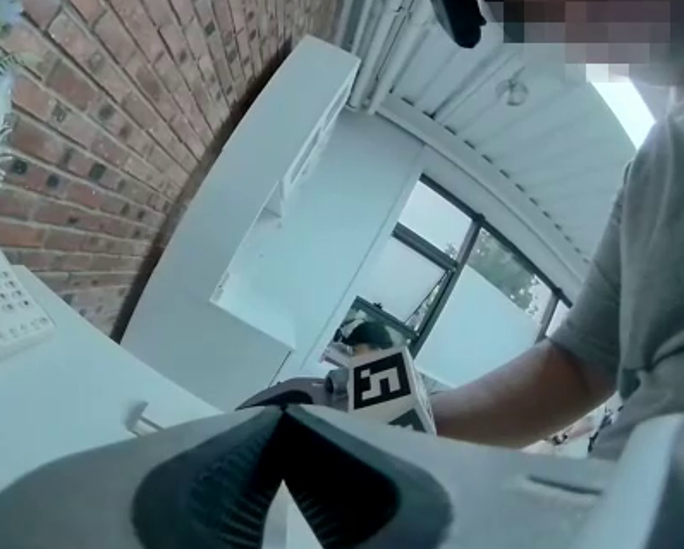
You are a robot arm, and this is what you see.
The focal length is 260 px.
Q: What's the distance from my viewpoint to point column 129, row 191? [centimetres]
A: 54.6
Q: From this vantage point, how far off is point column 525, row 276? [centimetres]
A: 311.6
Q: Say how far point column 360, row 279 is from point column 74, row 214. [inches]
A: 82.3
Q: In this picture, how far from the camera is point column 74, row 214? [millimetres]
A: 385
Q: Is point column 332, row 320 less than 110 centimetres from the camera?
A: nope
